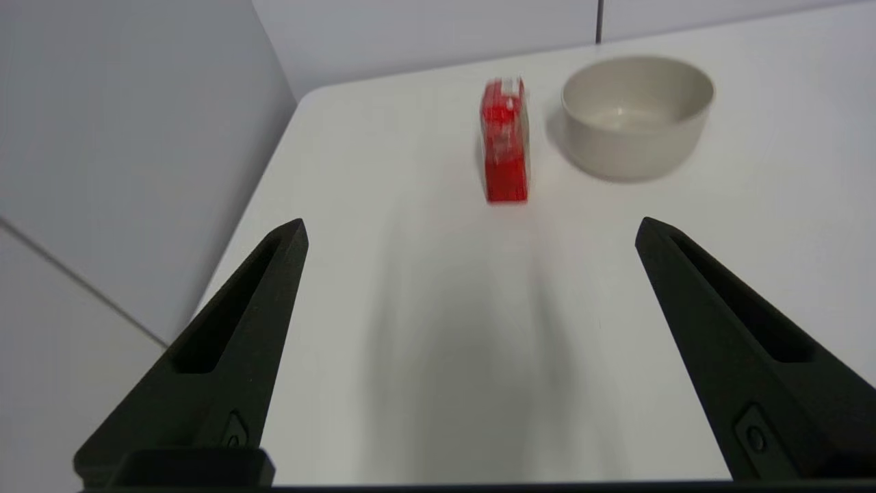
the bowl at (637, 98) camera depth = 40 centimeters
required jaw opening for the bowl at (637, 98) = 10 centimeters
